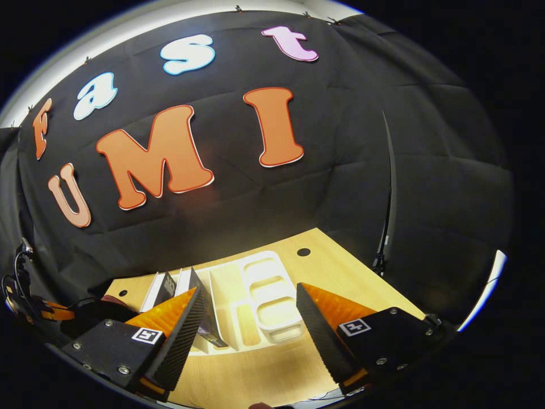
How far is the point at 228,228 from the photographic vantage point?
67.0 centimetres

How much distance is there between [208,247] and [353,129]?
81.1 centimetres

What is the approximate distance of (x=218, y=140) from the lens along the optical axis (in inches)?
20.45

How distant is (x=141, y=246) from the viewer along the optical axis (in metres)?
0.58

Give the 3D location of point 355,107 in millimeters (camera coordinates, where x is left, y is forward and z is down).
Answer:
(-371, 605, -455)

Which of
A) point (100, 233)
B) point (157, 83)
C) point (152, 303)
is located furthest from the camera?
point (100, 233)

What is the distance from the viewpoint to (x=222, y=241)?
0.69 meters

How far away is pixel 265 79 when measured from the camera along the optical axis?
18.93 inches

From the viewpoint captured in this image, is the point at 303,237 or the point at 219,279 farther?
the point at 303,237

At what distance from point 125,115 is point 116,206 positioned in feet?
1.22

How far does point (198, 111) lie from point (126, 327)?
1.947ft

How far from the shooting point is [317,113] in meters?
0.58

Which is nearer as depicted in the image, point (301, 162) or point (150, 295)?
point (150, 295)

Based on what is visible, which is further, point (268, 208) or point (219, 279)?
point (268, 208)

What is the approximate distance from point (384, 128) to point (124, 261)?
1.38m

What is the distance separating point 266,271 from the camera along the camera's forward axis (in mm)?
411

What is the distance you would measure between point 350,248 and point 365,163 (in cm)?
48.6

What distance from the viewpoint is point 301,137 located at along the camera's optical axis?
23.69 inches

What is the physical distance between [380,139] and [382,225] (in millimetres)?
497

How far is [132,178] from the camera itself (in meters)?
0.45

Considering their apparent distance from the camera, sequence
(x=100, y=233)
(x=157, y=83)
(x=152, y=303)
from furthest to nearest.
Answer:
(x=100, y=233)
(x=157, y=83)
(x=152, y=303)

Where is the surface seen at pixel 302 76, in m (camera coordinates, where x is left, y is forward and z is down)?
(-0.141, 0.508, -0.530)

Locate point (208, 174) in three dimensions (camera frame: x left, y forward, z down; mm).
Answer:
(201, 546, -109)
